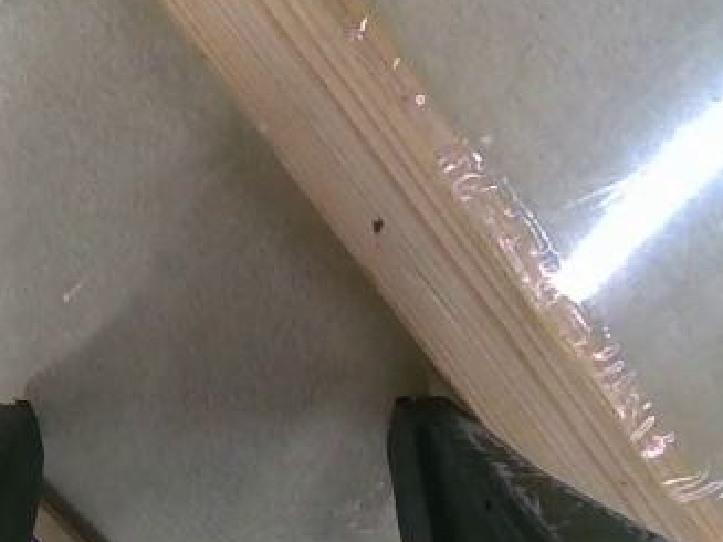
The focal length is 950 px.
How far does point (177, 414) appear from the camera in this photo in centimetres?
15.0

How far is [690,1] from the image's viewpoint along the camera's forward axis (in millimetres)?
136

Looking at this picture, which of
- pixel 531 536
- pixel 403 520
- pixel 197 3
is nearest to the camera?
pixel 531 536

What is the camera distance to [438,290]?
0.465 feet

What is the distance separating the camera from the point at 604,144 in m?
0.141

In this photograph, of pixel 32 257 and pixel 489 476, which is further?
pixel 32 257

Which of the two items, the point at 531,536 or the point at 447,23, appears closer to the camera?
the point at 531,536

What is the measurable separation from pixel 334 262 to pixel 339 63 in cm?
3.0

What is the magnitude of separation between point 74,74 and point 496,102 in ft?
0.199

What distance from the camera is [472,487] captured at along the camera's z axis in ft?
0.375

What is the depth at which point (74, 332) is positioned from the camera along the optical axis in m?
0.145

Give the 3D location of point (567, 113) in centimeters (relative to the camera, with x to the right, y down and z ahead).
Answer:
(2.9, -2.3, 13.9)

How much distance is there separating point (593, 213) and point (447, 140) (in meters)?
0.025

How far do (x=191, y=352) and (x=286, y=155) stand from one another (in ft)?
0.115

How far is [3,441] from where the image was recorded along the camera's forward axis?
0.123m

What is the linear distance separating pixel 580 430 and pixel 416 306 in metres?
0.033

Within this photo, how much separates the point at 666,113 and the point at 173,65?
2.80 inches

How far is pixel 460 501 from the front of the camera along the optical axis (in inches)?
4.67

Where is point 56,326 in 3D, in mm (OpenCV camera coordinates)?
(-48, 9, 144)

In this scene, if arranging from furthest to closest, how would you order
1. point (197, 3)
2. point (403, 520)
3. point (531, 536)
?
point (403, 520), point (197, 3), point (531, 536)

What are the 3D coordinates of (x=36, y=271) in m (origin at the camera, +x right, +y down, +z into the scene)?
(-0.050, 0.000, 0.141)

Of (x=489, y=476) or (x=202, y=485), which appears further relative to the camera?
(x=202, y=485)

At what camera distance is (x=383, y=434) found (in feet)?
0.503
